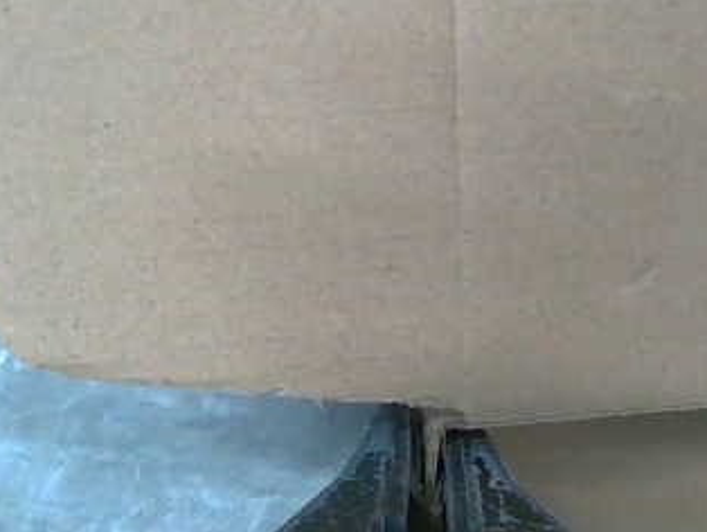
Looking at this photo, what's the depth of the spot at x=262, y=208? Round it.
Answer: 13 centimeters, roughly.
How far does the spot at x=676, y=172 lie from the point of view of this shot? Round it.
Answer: It's 13 centimeters away.
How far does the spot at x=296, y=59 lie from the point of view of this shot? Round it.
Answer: It's roughly 13 centimeters from the lens.
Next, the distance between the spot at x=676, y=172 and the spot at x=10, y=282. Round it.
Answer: The distance is about 10 centimeters.
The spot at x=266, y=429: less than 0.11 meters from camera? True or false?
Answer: False
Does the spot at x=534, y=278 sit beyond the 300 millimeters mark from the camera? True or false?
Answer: False
